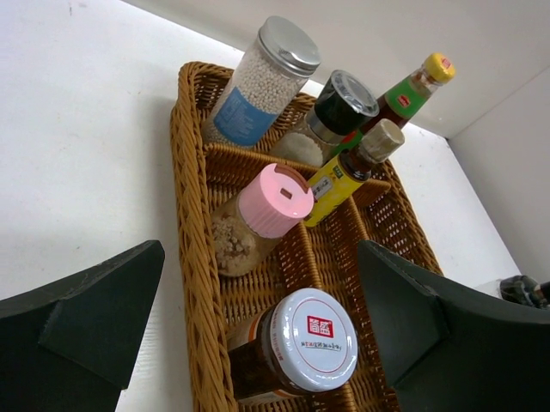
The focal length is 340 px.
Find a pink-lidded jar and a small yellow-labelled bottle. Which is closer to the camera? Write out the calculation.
Pink-lidded jar: pixel (253, 221), depth ≈ 24.4 cm
Small yellow-labelled bottle: pixel (346, 171), depth ≈ 31.0 cm
Depths: 24.4 < 31.0
Closer to the camera: pink-lidded jar
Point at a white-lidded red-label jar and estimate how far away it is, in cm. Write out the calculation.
Pixel: (295, 349)
Endpoints: (282, 301), (301, 395)
Apparent size = √((301 - 282)² + (395 - 301)²) = 96 px
Actual size ≈ 5.8 cm
Depth = focal length · actual size / apparent size = 340 · 5.8 / 96 = 20.5 cm
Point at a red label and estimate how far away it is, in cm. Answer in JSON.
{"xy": [320, 326], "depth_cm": 21.2}
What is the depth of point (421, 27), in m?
0.58
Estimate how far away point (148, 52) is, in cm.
42.2
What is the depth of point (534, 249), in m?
0.69
